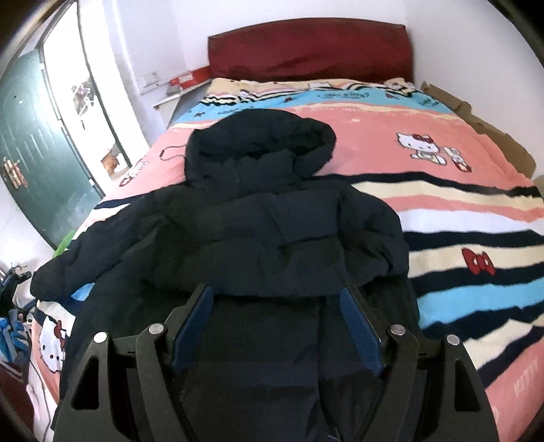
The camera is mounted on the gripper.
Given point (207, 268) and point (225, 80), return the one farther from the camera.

Point (225, 80).

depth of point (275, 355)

6.8 inches.

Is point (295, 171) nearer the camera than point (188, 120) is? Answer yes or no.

Yes.

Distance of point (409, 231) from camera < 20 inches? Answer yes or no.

Yes.

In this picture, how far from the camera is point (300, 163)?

15.1 inches.

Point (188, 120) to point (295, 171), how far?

35.2 inches.

